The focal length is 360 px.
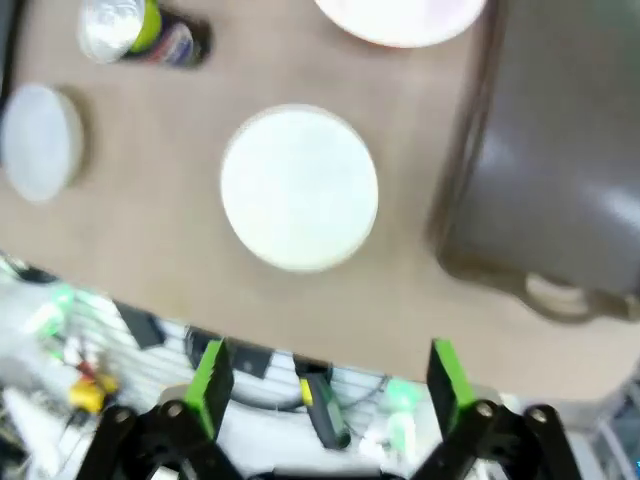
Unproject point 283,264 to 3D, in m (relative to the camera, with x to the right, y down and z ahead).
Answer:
(-0.031, 0.012, 0.270)

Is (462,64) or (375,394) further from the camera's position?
(375,394)

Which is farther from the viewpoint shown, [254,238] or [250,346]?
[250,346]

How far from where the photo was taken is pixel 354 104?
10.77 inches

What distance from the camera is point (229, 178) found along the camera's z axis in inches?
9.86

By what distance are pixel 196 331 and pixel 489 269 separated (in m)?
0.428

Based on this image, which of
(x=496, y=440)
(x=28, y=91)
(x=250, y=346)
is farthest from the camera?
(x=250, y=346)

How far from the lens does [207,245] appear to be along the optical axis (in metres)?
0.331

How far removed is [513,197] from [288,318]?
23.8 centimetres

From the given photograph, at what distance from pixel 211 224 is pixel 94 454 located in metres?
0.270

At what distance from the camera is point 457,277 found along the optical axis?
28.4 cm

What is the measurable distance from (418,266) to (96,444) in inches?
11.29

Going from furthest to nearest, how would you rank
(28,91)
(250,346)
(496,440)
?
(250,346) → (28,91) → (496,440)

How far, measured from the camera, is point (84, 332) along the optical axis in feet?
1.891

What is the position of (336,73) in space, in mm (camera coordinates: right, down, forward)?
(9, -138, 266)

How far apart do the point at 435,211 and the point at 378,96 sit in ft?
0.350

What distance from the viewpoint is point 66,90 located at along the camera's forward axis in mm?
285

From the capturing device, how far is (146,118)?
0.292m

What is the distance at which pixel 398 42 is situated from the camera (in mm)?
161

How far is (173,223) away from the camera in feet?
1.072

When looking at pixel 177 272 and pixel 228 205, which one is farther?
pixel 177 272

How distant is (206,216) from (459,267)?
0.749 ft

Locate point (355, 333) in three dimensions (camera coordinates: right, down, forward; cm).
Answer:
(3.0, 8.4, 34.8)
